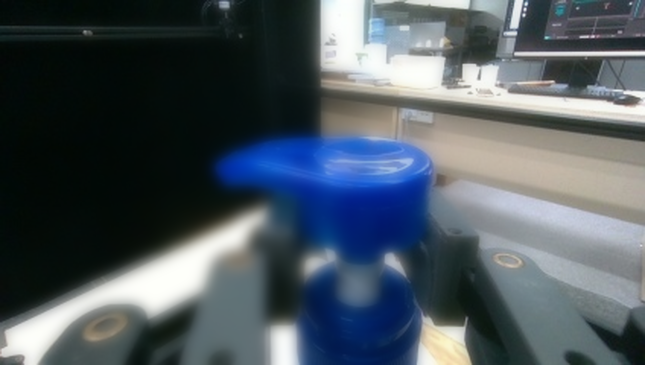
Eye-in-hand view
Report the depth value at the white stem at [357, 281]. Around 8 cm.
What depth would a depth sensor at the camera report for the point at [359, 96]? Around 129 cm.
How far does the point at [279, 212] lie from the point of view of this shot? Around 8 cm.
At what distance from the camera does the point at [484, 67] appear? Around 171 cm.
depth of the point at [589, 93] Around 137 cm.
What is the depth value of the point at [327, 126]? Around 210 cm.
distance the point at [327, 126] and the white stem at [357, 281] Around 206 cm.
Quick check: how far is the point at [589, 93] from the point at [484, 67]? Around 49 cm.
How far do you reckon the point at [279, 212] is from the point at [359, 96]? Around 126 cm.
